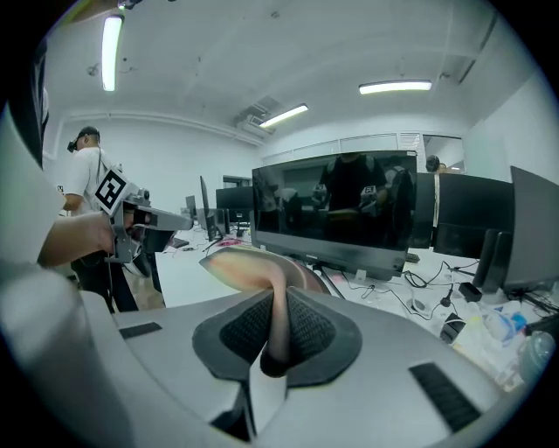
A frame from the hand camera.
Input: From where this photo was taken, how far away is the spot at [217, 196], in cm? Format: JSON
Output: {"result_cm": 135.9}
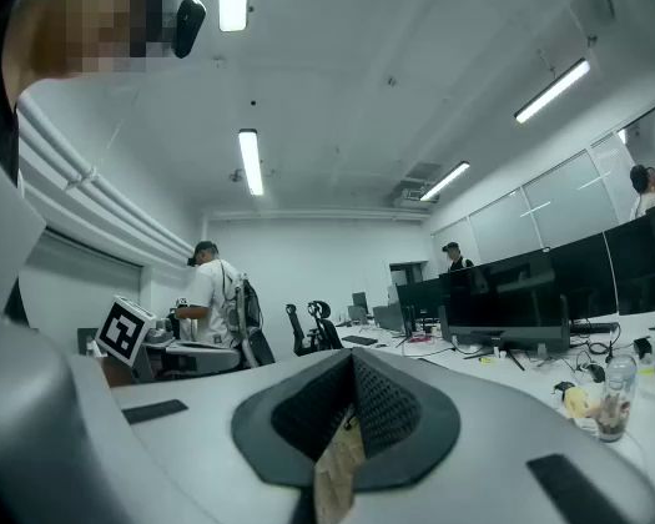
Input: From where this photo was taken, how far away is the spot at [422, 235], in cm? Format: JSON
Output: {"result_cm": 446.2}
